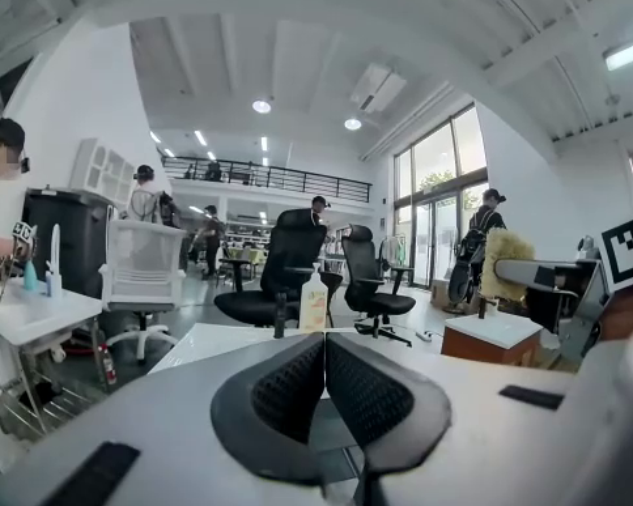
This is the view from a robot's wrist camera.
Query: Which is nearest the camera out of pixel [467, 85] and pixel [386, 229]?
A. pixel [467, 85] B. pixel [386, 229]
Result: A
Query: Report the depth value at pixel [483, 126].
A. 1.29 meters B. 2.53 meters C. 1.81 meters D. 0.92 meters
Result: B
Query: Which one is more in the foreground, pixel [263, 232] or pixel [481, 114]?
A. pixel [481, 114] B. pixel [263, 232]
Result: A
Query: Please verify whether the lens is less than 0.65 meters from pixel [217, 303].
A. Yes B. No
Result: B
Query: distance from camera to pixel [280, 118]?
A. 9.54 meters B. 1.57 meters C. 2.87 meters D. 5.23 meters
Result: D
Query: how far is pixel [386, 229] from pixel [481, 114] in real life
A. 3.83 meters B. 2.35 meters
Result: A
